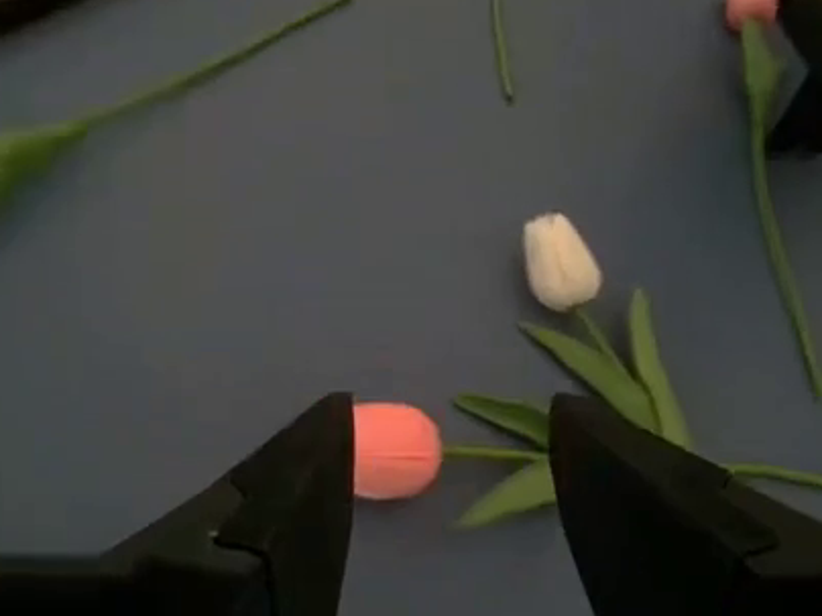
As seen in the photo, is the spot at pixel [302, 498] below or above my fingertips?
Below
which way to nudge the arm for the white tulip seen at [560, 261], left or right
Right
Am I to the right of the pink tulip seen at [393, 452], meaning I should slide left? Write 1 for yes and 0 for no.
1
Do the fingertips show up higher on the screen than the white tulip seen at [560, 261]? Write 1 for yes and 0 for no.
0
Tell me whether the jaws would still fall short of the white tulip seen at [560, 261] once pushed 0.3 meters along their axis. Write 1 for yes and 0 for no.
0
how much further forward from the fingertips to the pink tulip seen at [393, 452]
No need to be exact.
0.11 meters
